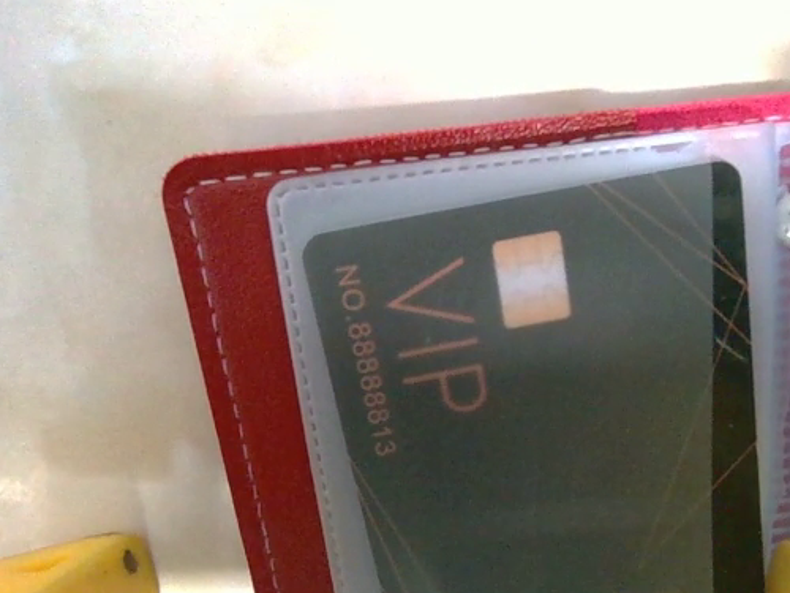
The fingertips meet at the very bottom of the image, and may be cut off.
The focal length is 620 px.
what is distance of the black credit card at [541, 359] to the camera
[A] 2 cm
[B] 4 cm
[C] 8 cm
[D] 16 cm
[C] 8 cm
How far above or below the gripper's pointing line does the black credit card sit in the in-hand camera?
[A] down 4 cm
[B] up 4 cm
[B] up 4 cm
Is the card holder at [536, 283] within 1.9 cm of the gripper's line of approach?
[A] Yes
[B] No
[B] No
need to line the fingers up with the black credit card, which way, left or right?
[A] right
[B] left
[A] right
